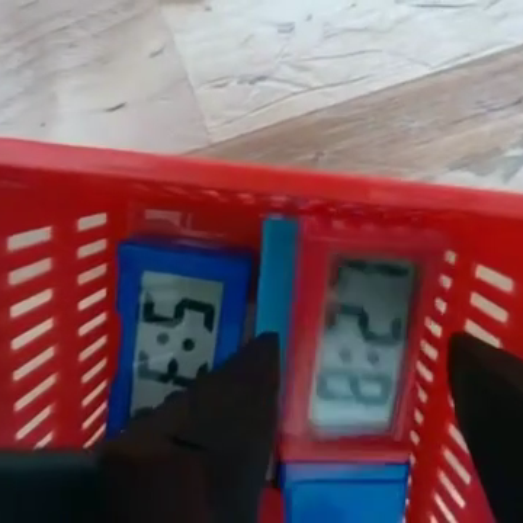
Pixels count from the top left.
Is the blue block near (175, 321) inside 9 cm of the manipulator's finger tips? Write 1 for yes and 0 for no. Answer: 1
